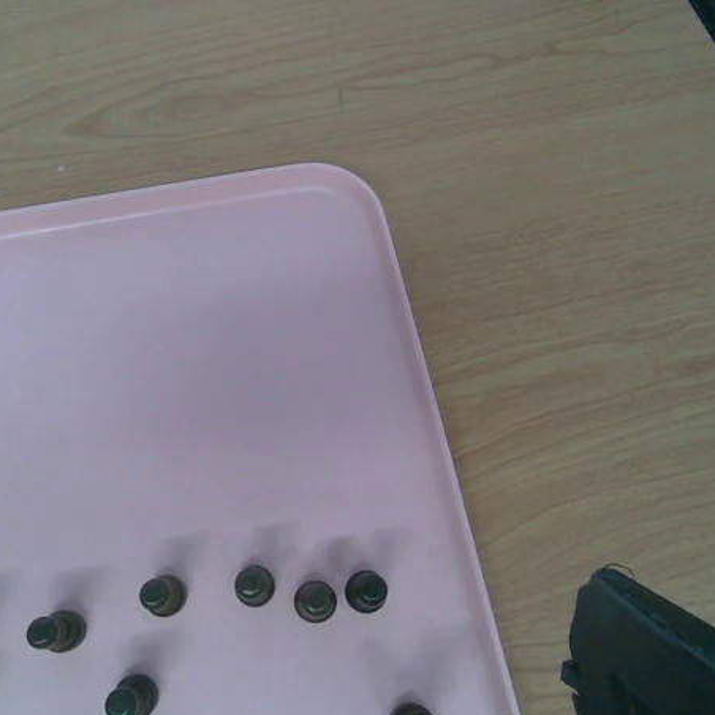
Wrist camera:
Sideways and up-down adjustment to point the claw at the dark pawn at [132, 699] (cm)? left 5.1 centimetres / down 11.7 centimetres
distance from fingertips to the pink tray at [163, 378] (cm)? about 18.7 centimetres
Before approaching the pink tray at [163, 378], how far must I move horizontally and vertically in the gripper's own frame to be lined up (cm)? left 5.3 centimetres / down 4.7 centimetres
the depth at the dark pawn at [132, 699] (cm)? about 20.9 centimetres
